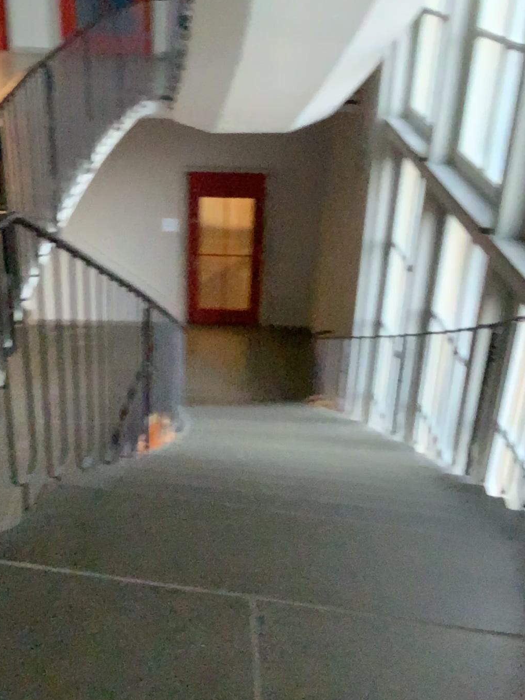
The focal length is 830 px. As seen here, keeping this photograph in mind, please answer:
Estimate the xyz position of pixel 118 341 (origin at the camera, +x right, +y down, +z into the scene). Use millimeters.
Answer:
(-568, -32, 3256)

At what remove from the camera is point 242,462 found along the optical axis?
3.64 metres

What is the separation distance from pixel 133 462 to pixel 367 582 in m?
1.18

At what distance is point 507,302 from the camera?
15.7ft

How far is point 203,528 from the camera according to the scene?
244cm

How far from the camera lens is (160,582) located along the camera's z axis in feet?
7.28

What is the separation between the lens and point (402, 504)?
299 cm

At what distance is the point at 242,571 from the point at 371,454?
220 centimetres

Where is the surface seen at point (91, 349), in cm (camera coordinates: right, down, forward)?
(-62, 0, 300)

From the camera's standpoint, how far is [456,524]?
270cm

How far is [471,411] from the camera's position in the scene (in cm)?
469

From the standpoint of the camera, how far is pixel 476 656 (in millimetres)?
2065

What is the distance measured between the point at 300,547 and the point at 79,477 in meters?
0.81

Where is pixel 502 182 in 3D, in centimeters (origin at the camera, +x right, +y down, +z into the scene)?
(134, -94, 467)

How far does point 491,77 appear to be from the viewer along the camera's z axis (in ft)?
15.8

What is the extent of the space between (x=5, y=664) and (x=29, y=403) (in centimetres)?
103
